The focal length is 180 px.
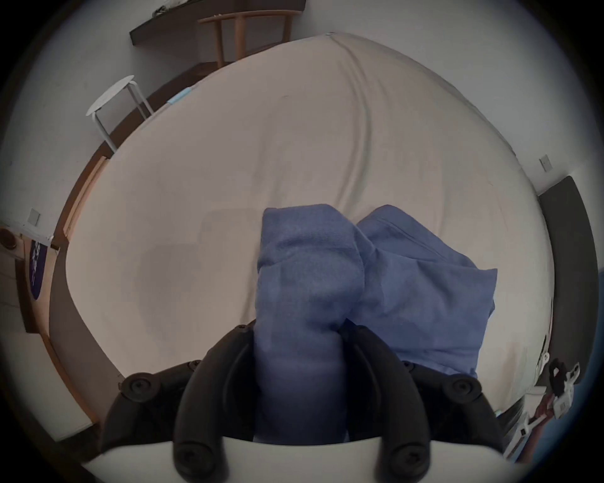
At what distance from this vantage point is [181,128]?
0.194 m

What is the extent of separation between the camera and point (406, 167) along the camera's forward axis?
20.2 cm

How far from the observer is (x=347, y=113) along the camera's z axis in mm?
218

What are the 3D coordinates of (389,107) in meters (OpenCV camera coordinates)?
(0.164, -0.255, 0.247)

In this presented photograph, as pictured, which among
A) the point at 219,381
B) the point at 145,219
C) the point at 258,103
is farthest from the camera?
the point at 258,103

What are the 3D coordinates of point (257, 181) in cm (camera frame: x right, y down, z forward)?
(-5.1, -6.9, 19.4)

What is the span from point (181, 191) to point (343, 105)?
26.5 centimetres

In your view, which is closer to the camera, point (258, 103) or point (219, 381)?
point (219, 381)

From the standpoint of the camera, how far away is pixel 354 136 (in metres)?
0.203

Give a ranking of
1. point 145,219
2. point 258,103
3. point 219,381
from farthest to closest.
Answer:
point 258,103, point 145,219, point 219,381

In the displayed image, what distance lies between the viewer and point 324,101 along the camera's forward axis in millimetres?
221

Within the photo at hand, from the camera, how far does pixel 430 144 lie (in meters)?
0.233

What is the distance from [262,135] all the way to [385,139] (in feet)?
0.561

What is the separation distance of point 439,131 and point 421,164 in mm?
176

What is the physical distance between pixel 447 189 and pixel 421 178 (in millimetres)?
59

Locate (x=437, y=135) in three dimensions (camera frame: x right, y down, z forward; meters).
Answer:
(0.274, -0.216, 0.250)

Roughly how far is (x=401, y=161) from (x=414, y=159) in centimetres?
3.1

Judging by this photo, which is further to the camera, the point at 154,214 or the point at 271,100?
the point at 271,100

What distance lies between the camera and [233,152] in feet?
0.640

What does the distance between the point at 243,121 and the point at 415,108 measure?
359mm

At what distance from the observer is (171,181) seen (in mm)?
181

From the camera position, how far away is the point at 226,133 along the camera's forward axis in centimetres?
19.8

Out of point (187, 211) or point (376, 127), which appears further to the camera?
point (376, 127)
